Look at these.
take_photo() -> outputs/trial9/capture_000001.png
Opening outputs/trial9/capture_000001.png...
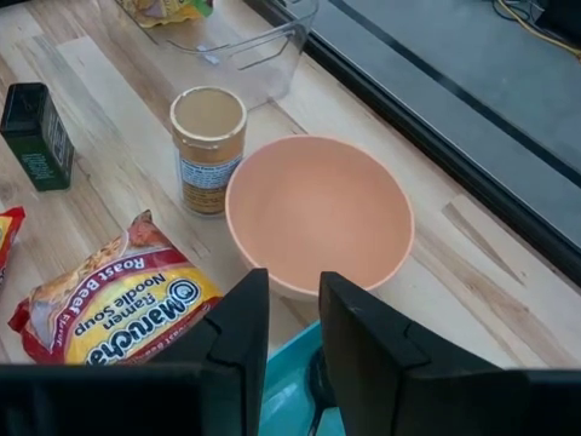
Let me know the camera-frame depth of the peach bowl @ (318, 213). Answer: Around 0.37 metres
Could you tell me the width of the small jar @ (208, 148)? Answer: Around 0.05 metres
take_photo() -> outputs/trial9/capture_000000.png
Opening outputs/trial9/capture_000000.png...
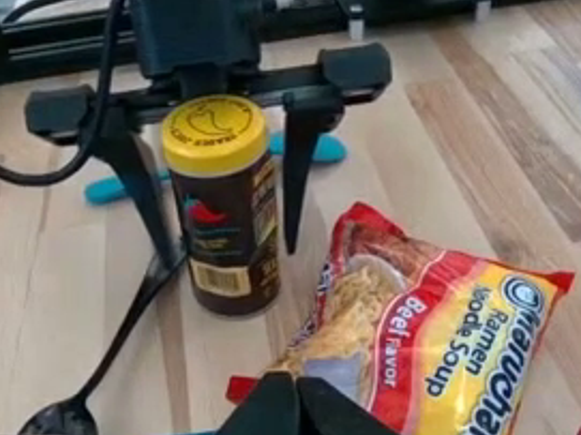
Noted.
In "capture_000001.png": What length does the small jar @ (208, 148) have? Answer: Around 0.11 metres
